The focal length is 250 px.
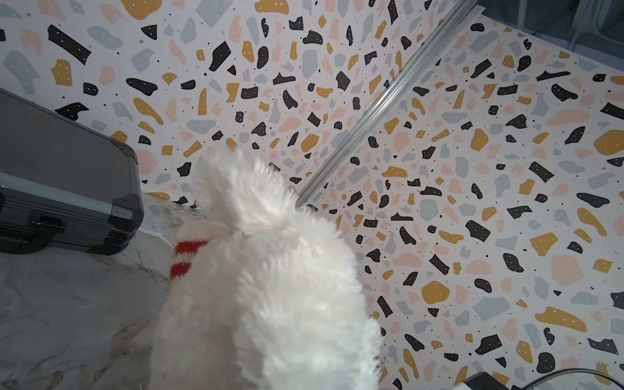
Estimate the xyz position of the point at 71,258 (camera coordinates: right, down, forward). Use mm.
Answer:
(-362, 89, 356)

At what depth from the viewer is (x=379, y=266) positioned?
761 mm

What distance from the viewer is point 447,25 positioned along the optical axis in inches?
32.42

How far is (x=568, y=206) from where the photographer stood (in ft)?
2.039

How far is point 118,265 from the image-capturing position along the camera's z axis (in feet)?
1.322

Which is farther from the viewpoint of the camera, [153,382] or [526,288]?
[526,288]

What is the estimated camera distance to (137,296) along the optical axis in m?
0.386

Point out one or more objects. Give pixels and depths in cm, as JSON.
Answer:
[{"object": "case", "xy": [32, 167], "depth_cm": 31.1}]

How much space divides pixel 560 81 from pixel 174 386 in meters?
0.984

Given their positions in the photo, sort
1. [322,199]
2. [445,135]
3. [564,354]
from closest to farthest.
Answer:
[564,354] < [445,135] < [322,199]

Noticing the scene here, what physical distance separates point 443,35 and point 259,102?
1.983ft

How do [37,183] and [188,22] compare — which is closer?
[37,183]

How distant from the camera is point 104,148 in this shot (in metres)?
0.440

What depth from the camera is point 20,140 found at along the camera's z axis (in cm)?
32.8

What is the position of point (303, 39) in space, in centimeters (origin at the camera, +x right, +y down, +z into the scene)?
(-2.3, -33.6, 62.6)

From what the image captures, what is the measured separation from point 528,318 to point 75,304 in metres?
0.858

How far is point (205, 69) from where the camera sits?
544 mm

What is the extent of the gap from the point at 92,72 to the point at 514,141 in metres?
0.959
